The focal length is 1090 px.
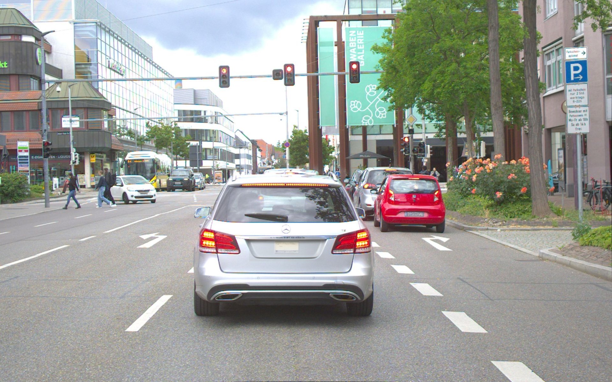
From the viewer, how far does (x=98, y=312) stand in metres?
11.6

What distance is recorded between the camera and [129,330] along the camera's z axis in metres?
10.2

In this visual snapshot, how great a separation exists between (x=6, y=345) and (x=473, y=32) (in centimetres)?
3230

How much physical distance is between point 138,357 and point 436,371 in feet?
7.89

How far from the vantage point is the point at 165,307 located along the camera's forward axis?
12.0 metres

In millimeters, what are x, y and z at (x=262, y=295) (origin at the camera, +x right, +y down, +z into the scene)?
(-389, 1002, 10150)

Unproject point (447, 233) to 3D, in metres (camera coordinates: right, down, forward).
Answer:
(3.53, 1.14, 26.95)

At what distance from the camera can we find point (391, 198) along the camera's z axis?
27.4 meters

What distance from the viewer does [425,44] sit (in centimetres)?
3926

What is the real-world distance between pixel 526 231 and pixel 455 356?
60.8 ft

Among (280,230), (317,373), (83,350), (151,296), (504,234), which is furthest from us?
(504,234)

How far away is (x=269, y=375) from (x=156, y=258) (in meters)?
11.1

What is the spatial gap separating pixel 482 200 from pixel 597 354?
26264 mm

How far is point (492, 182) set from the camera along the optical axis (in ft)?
101

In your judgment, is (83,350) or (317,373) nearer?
(317,373)

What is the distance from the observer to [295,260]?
403 inches

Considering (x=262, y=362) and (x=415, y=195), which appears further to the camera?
(x=415, y=195)

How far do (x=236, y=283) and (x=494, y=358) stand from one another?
256 centimetres

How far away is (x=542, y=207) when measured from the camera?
29.4 metres

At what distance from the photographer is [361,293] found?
403 inches

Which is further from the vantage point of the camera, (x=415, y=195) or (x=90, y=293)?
(x=415, y=195)

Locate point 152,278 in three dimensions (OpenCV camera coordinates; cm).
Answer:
(-213, 128, 1540)

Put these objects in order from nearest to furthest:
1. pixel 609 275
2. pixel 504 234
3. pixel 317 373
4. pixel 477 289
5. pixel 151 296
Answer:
pixel 317 373
pixel 151 296
pixel 477 289
pixel 609 275
pixel 504 234
